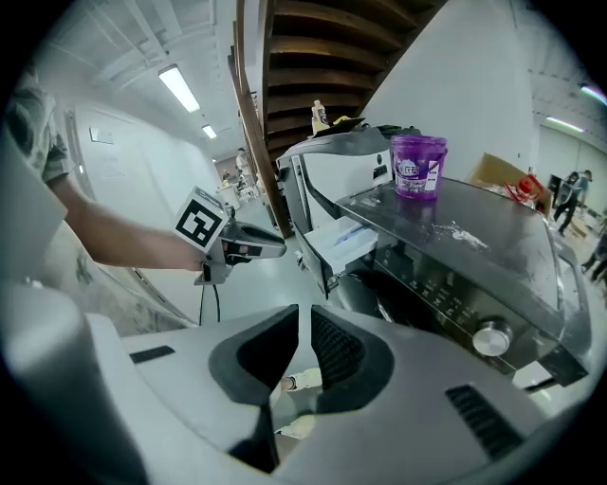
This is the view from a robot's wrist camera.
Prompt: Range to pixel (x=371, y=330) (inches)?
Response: I'd estimate 2.6 inches.

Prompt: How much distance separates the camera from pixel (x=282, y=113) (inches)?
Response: Maybe 47.6 inches.

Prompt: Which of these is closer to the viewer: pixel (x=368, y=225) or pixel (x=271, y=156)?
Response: Pixel (x=368, y=225) is nearer.

